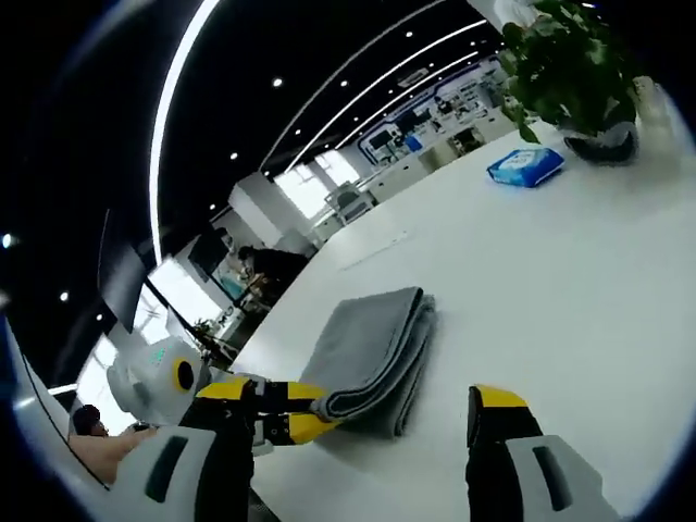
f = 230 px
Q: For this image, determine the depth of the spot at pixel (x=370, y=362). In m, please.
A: 0.223 meters
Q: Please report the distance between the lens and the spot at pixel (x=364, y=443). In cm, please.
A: 17.9 centimeters
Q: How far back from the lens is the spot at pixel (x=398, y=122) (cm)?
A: 457.5 centimeters
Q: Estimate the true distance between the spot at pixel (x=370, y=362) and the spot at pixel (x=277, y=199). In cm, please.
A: 431.1 centimeters
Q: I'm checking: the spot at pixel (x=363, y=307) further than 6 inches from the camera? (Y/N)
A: Y
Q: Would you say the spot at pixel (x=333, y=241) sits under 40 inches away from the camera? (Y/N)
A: N
